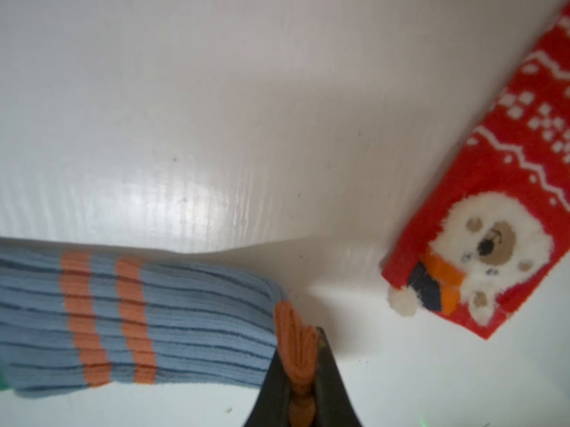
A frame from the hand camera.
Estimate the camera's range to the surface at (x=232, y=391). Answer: 5.4 inches.
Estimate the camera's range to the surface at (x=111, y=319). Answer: 4.1 inches.
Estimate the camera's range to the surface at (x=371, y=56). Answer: 3.2 inches.
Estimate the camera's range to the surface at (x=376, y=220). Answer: 4.2 inches.
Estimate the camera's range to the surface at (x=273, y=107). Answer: 3.3 inches.
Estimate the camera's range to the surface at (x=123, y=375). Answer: 4.6 inches.
